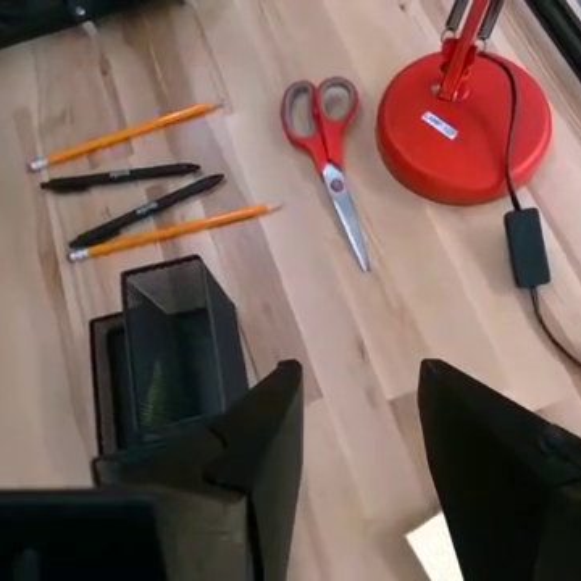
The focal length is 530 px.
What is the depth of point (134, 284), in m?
0.35
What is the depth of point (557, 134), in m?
0.46
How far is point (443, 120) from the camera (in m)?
0.44
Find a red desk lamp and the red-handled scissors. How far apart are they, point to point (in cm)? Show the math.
Red desk lamp: at (446, 105), depth ≈ 44.7 cm
Red-handled scissors: at (320, 107), depth ≈ 47.1 cm
Offset across the image ≈ 10.8 cm
Depth offset = 47.1 - 44.7 = 2.4 cm
Total distance = √(offset across the image² + depth offset²) = √(10.8² + 2.4²) = 11.1 cm
